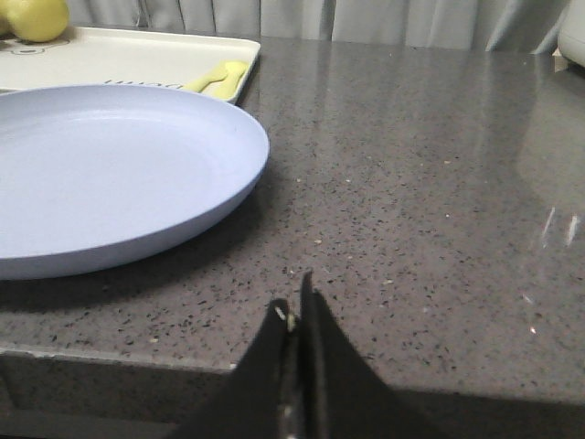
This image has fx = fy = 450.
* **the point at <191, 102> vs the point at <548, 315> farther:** point at <191, 102>
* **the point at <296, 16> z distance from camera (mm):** 703
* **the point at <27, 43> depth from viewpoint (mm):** 571
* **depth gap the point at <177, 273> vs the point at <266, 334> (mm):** 129
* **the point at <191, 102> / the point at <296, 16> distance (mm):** 419
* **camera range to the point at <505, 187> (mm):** 318
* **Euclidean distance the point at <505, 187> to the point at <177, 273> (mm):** 232
